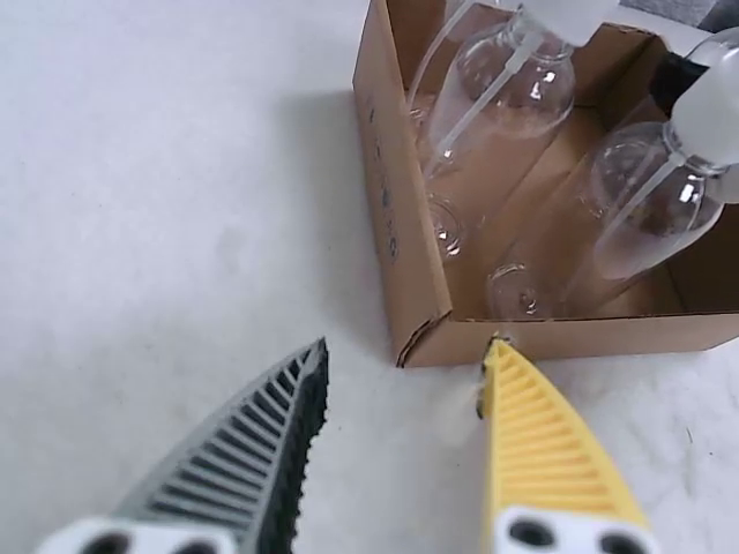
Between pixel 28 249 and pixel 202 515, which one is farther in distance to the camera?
pixel 28 249

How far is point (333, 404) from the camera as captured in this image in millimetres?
194

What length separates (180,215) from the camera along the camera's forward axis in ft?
0.73

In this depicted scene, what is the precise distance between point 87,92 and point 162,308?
12.4cm

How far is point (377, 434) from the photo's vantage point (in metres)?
0.19

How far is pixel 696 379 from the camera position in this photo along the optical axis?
0.23 metres

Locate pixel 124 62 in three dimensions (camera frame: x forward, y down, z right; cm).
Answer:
(26.2, -10.9, -12.4)

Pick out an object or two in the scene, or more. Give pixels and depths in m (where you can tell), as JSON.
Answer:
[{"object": "standing bottles", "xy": [509, 91]}, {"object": "box", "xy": [387, 209], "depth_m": 0.222}]

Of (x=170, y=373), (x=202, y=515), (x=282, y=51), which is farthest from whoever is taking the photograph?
(x=282, y=51)

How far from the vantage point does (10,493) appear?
16.3 centimetres

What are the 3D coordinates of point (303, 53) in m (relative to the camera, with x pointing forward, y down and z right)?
(0.287, -0.124, -0.037)

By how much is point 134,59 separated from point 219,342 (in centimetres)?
16.3

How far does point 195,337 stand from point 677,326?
0.19m

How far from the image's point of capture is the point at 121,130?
0.24 metres

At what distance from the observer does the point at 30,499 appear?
0.16 metres

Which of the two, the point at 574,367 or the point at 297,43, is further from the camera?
the point at 297,43

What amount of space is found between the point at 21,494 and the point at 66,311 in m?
0.06

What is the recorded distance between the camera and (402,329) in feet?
0.66
